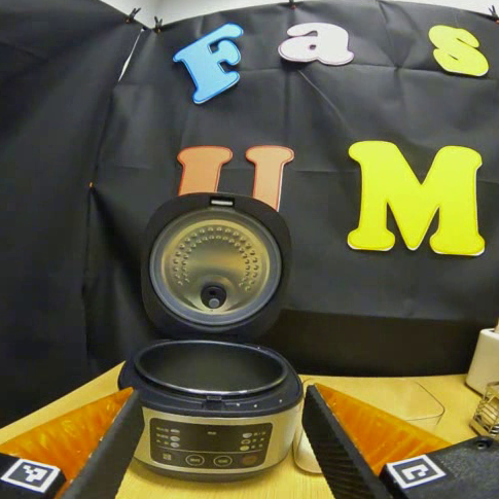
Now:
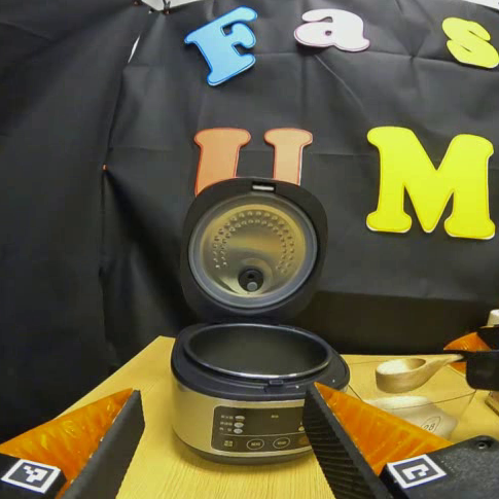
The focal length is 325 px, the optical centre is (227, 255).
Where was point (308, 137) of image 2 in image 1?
[289, 154]
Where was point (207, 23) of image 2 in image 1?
[195, 40]
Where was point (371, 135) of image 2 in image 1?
[353, 150]
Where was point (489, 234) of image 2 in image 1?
[478, 249]
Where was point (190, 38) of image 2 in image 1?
[178, 56]
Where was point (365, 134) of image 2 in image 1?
[347, 149]
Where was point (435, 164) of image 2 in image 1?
[420, 178]
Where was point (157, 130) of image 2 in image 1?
[142, 148]
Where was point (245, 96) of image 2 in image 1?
[228, 114]
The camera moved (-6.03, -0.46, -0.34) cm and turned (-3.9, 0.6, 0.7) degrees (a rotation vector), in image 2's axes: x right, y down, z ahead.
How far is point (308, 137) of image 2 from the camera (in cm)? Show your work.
Match in image 1: (289, 154)
Lens distortion: too large to triangulate
Estimated depth: about 76.4 cm
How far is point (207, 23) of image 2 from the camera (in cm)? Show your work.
Match in image 1: (195, 40)
Lens distortion: too large to triangulate
Estimated depth: about 84.5 cm
